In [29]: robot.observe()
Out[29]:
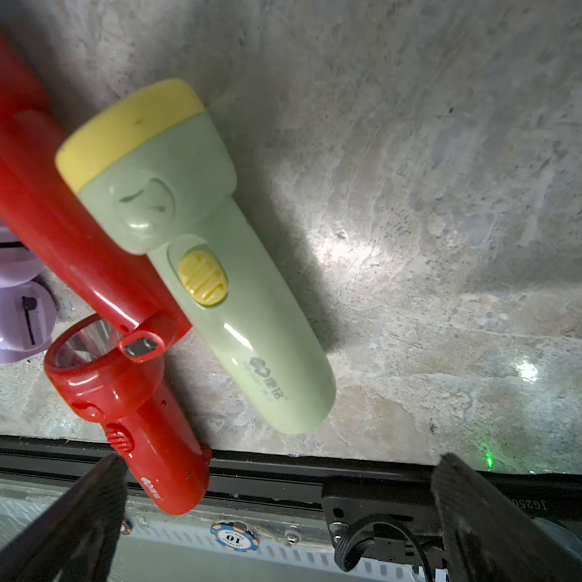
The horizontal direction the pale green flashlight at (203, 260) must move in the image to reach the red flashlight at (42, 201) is left.
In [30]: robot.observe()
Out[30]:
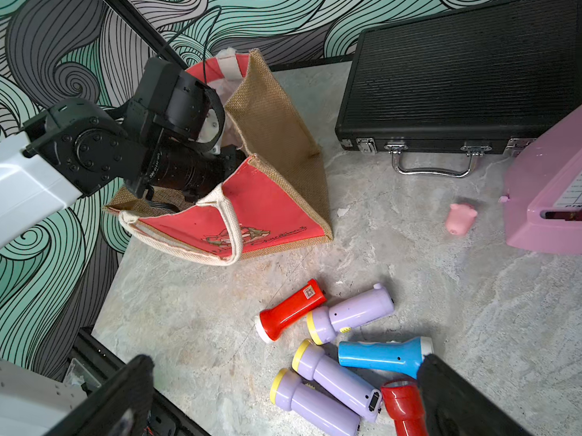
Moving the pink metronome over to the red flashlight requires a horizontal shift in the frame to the left.
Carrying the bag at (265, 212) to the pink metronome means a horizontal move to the right in the frame.
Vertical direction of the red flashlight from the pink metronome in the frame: down
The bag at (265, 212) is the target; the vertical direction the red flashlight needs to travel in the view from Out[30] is up.
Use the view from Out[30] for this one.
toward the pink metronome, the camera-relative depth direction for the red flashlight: closer
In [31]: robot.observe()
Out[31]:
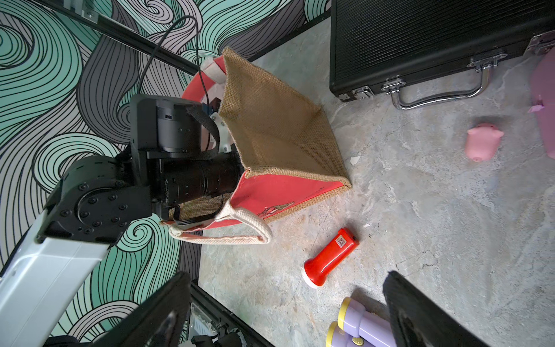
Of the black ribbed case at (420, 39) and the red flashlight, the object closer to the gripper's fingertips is the red flashlight.
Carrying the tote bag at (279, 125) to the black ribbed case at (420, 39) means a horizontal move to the right in the frame.
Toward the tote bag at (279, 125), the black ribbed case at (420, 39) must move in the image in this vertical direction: down.
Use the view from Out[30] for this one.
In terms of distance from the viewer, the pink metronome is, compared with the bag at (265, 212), closer.
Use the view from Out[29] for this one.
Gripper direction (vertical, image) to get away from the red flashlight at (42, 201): down.
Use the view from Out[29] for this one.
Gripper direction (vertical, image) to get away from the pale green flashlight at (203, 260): down.
